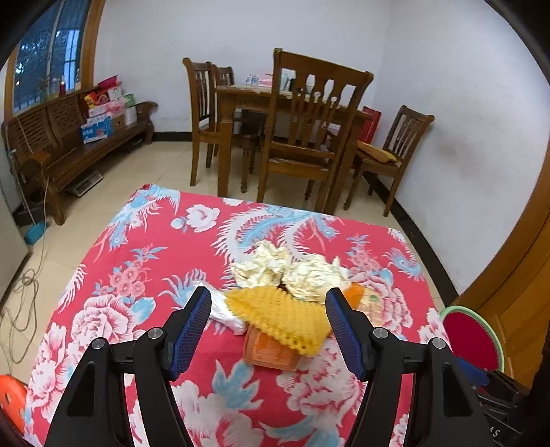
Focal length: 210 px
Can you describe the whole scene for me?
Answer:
A gripper with black fingers reaches over a table covered in a red floral cloth, where a yellow spotted cloth and some crumpled pale items are piled together. Behind it are wooden chairs around a tall wooden table, with a wooden bench by a window on the left. The walls are pale and the floor is tiled.
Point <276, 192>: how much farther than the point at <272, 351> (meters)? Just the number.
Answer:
1.41
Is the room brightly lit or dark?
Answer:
The room is brightly lit.
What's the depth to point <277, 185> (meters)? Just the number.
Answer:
1.65
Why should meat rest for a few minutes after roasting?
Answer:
Resting lets the juices settle back into the meat so it stays moist when cut.
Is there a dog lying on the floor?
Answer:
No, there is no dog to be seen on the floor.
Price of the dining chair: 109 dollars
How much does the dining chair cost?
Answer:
The dining chair costs 109 dollars.
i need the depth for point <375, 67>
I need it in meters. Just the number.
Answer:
1.63
